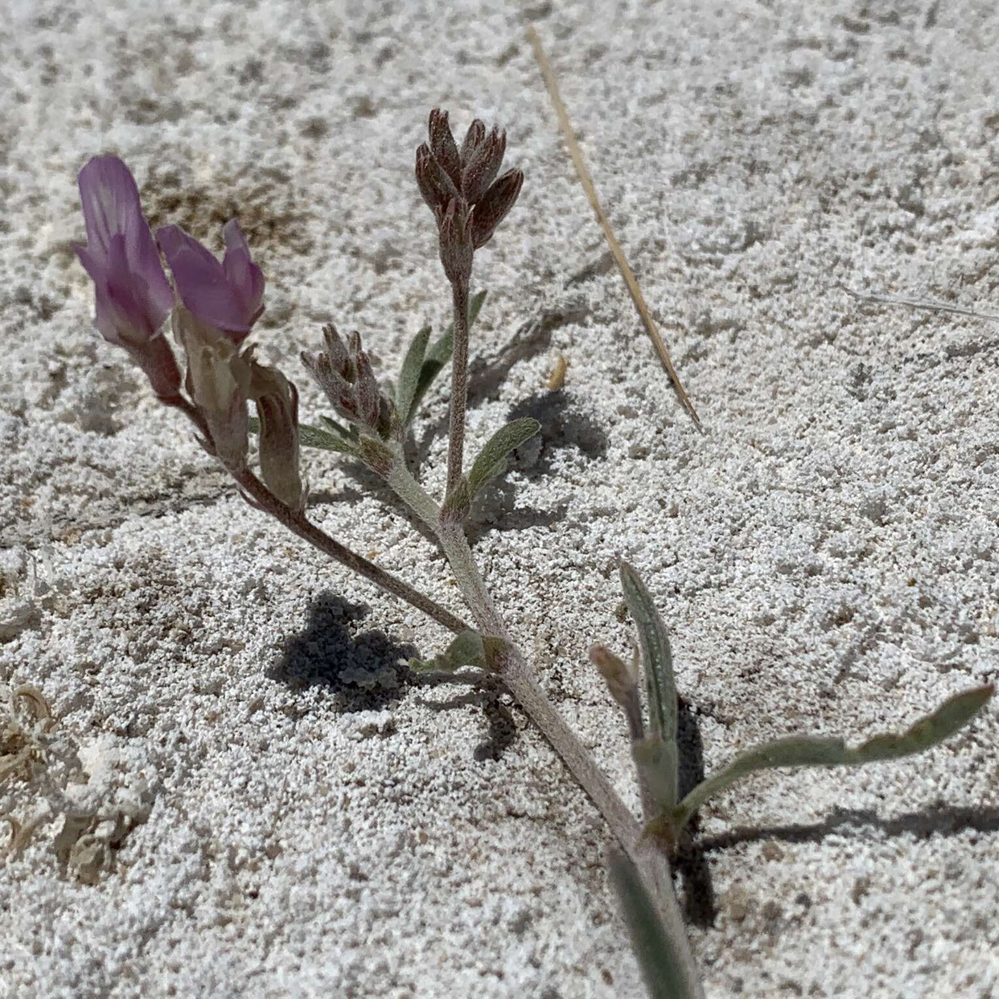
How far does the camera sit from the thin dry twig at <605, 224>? about 12.9 cm
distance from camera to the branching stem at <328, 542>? about 10.5 cm
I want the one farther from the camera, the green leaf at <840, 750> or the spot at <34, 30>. the spot at <34, 30>
